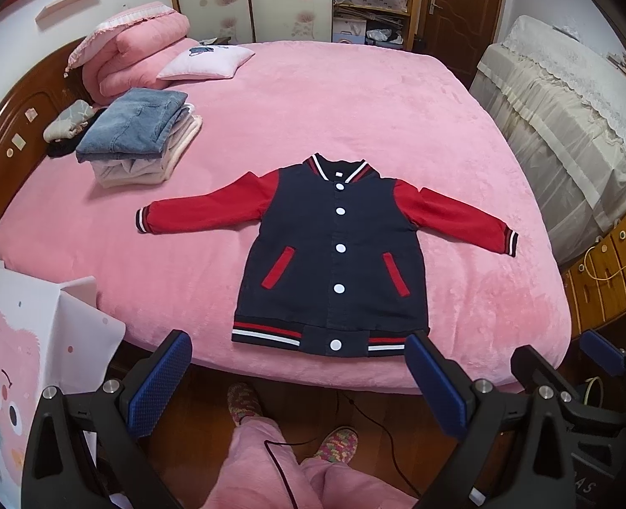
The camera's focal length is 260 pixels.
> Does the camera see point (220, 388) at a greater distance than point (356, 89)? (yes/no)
Yes.
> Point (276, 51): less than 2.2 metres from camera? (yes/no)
Yes.
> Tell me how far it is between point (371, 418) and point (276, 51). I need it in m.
The distance is about 2.211 metres.
